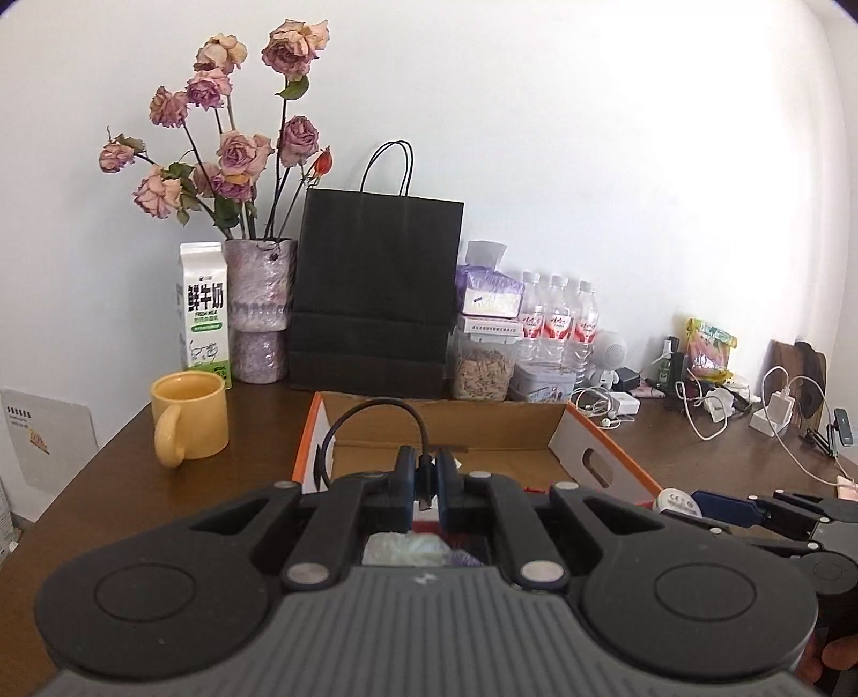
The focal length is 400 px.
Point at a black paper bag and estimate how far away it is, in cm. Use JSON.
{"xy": [376, 295], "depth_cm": 62.3}
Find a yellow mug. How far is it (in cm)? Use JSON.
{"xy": [188, 419], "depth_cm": 38.0}
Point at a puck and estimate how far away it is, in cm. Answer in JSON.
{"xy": [677, 502], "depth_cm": 21.8}
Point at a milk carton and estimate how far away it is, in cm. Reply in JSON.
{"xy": [205, 311], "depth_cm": 53.8}
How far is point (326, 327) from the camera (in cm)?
62.7
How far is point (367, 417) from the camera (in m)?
0.482
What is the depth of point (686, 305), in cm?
82.8
